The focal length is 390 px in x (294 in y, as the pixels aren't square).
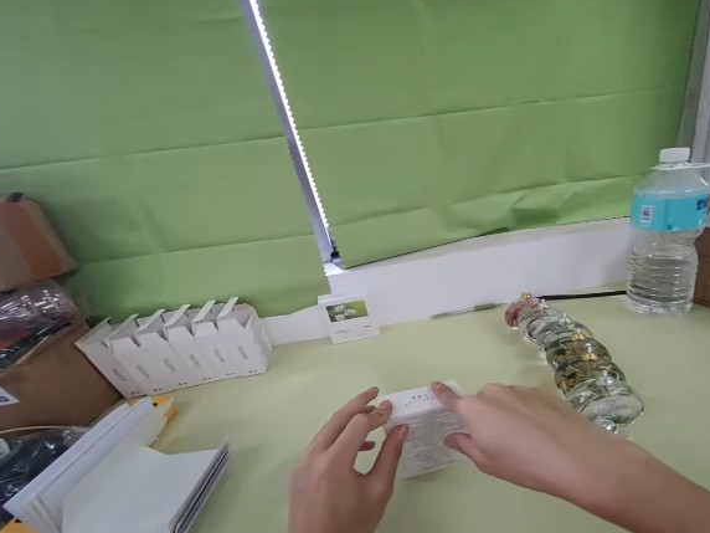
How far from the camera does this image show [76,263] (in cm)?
65.7

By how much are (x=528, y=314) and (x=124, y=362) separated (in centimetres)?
57.5

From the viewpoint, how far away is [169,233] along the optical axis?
629 mm

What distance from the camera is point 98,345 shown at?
0.59 meters

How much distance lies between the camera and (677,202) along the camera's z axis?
441 millimetres

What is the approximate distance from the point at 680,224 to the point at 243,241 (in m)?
0.62

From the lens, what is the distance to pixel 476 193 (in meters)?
0.63

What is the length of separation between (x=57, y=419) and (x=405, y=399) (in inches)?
19.55

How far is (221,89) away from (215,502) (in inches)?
24.10

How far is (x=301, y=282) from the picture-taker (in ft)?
2.04

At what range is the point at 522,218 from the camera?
0.69 m

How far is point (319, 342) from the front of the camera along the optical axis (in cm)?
65.8

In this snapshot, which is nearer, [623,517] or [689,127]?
[623,517]

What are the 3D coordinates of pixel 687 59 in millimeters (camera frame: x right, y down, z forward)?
(546, -453, 556)

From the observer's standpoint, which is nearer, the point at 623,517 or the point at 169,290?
the point at 623,517

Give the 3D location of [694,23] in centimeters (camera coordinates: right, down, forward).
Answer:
(53.2, -50.6, 52.6)

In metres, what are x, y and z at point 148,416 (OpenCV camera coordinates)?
(-0.222, 0.216, 0.469)

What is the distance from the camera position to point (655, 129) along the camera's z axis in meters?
0.63

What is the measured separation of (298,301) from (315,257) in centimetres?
9.5

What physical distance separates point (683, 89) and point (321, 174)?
2.138ft
